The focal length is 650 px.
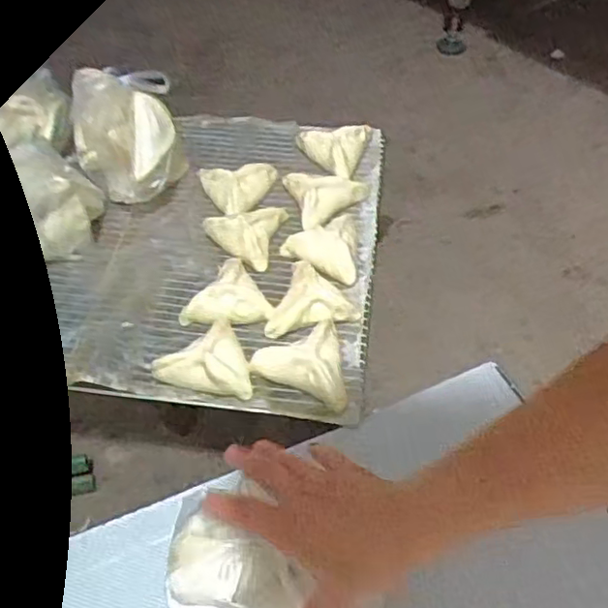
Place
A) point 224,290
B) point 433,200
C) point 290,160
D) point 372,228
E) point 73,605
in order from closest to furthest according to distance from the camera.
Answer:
point 73,605, point 224,290, point 372,228, point 290,160, point 433,200

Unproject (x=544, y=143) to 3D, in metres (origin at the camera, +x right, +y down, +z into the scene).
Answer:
(0.546, -0.363, 1.470)

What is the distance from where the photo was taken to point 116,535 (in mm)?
595

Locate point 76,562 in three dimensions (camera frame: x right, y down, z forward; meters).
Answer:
(-0.204, 0.232, 0.580)

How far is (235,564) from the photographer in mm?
451

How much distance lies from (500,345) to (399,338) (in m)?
0.176

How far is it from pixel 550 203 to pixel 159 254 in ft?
2.855

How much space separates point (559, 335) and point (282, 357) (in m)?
0.659

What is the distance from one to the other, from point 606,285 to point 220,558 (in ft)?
3.234

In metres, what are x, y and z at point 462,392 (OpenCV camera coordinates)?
(0.167, 0.093, 0.682)

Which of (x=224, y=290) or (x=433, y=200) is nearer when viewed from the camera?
(x=224, y=290)

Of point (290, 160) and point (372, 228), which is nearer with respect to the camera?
point (372, 228)

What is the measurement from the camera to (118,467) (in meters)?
0.975

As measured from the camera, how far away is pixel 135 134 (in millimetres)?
845

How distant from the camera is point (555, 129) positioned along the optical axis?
1518 millimetres

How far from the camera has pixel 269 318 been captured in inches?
29.20

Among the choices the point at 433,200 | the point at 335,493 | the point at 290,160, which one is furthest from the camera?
the point at 433,200

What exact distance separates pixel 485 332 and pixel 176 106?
1.310 meters

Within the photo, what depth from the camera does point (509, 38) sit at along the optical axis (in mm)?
1817

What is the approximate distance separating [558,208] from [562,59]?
634 millimetres

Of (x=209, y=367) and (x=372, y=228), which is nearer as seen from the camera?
(x=209, y=367)

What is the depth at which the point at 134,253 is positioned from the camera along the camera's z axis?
2.751 feet

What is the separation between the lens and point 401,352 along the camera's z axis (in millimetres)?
1116
